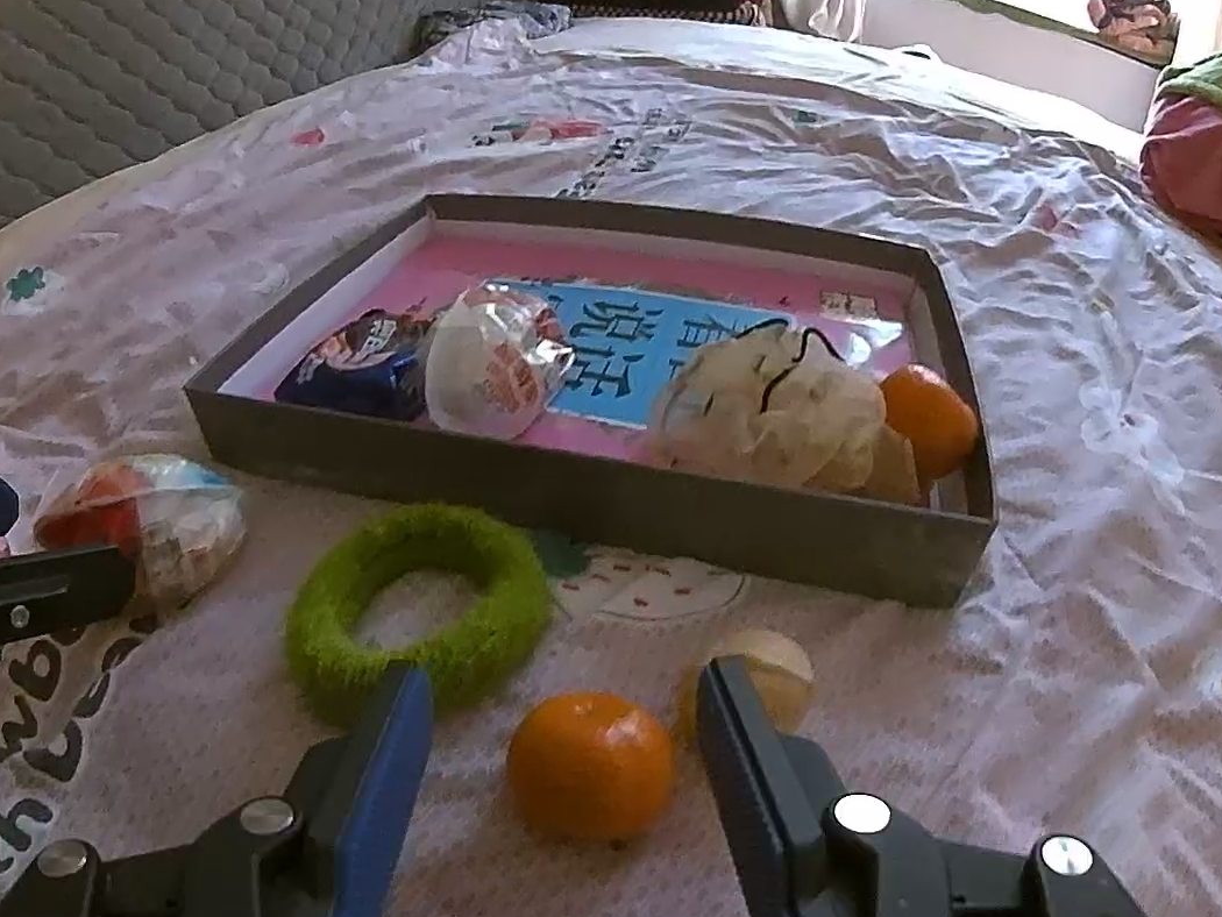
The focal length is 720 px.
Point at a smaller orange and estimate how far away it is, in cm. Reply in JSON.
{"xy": [585, 766], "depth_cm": 14.6}
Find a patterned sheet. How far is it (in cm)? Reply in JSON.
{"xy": [1167, 670], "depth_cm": 17.4}
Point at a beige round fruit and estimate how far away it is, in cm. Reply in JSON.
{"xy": [780, 670], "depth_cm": 15.9}
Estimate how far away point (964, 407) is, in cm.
21.7
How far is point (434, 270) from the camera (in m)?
0.393
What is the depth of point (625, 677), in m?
0.190
